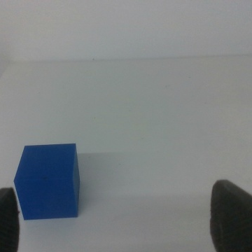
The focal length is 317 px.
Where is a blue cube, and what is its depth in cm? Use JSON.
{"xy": [48, 181], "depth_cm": 26.8}
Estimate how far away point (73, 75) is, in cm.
56.5
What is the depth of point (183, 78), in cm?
53.4
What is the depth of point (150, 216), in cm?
29.4
